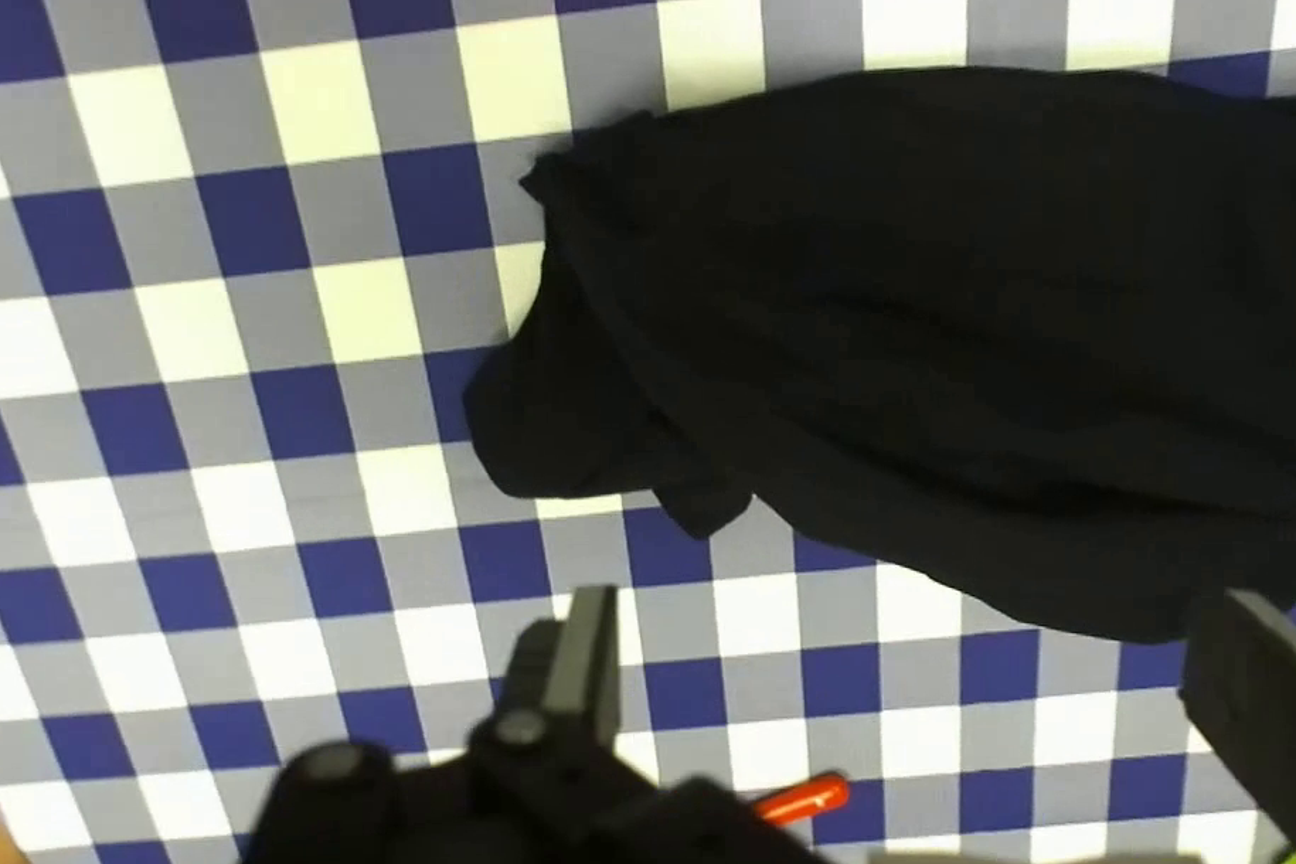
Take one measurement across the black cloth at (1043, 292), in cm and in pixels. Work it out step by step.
Actual size ≈ 22.5 cm
Endpoints: (1031, 620), (1051, 75)
Size in the image = √((1051 − 1031)² + (620 − 75)²) = 545 px
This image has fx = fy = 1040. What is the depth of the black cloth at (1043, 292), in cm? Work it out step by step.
Distance = focal length × actual size ÷ size in the image = 1040 × 22.5 ÷ 545 = 42.9 cm
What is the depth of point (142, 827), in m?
0.582
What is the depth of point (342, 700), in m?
0.545
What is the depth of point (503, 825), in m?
0.109
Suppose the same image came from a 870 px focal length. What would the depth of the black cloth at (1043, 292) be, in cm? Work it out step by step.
Distance = focal length × actual size ÷ size in the image = 870 × 22.5 ÷ 545 = 35.9 cm
